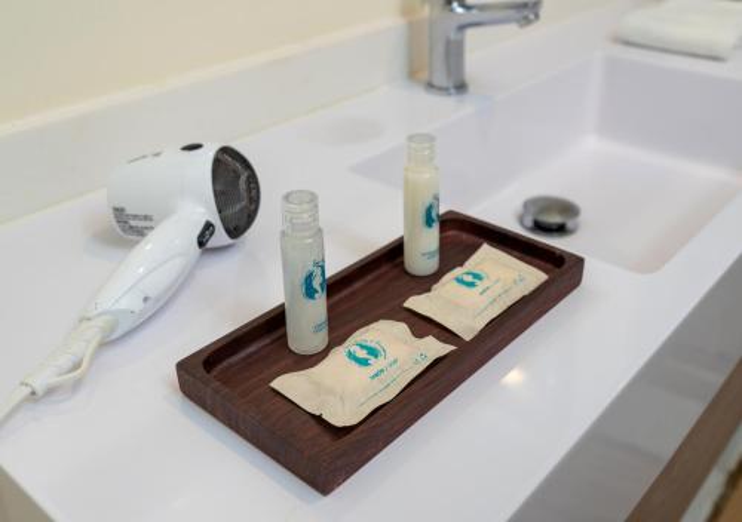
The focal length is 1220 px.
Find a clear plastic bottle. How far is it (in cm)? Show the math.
Position in the image: (303, 273)
Endpoints: (299, 190), (309, 353)
Size in pixels = √((309 − 299)² + (353 − 190)²) = 163 px
True size ≈ 9.2 cm
Distance from the camera = focal length × true size / size in pixels = 1220 × 9.2 / 163 = 68.9 cm
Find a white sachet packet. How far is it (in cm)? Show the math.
Position in the image: (361, 372)
Endpoints: (293, 401), (453, 346)
Size in pixels = √((453 − 293)² + (401 − 346)²) = 169 px
True size ≈ 9.3 cm
Distance from the camera = focal length × true size / size in pixels = 1220 × 9.3 / 169 = 67.1 cm
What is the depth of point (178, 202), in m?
0.782
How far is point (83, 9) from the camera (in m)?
0.843
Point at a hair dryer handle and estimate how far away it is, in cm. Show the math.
Position in the image: (153, 270)
Endpoints: (107, 338), (205, 211)
Size in pixels = √((205 − 107)² + (338 − 211)²) = 160 px
True size ≈ 9.8 cm
Distance from the camera = focal length × true size / size in pixels = 1220 × 9.8 / 160 = 74.7 cm
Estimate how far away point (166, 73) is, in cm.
92.2
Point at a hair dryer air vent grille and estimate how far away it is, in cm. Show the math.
Position in the image: (235, 192)
Endpoints: (229, 147), (241, 235)
Size in pixels = √((241 − 229)² + (235 − 147)²) = 89 px
True size ≈ 5.8 cm
Distance from the camera = focal length × true size / size in pixels = 1220 × 5.8 / 89 = 79.5 cm
